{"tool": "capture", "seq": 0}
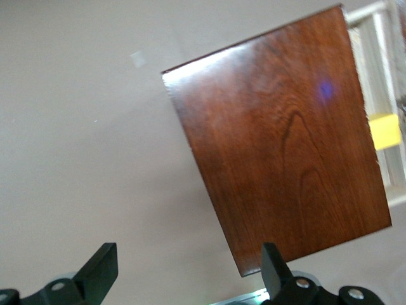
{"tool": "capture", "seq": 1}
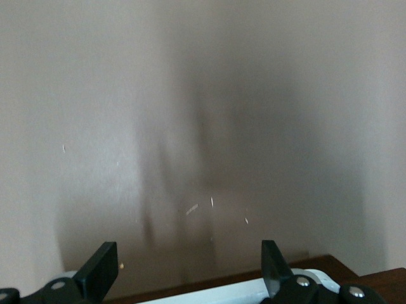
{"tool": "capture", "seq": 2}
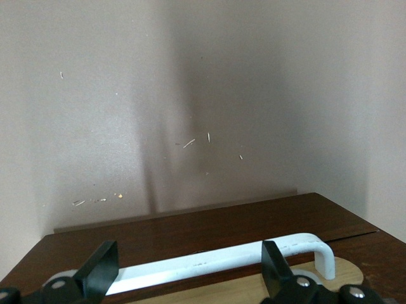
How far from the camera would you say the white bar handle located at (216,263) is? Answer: 15.4 cm.
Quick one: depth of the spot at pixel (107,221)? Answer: Its depth is about 28.9 cm.
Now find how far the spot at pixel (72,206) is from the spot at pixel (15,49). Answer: 17.2 cm or so.
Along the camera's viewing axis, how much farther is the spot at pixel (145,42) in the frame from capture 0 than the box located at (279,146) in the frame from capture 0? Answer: by 16.5 cm
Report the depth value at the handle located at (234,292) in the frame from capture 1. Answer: I'd say 18.7 cm.
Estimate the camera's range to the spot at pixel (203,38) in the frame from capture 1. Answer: Estimated at 26.3 cm.
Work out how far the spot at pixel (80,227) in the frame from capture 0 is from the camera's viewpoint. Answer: Close to 61.0 cm.
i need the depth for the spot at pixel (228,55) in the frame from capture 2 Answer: Approximately 27.6 cm.
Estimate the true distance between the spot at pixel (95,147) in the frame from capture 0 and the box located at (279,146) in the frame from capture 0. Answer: Roughly 41.9 cm.
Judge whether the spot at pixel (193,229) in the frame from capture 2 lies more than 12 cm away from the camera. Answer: Yes.
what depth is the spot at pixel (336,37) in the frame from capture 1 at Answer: Its depth is about 28.2 cm.
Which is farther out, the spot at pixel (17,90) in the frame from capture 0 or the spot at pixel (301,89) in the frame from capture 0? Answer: The spot at pixel (17,90) in the frame from capture 0, by depth.
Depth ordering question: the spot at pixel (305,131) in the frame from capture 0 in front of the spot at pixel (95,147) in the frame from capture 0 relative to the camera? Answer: Yes.
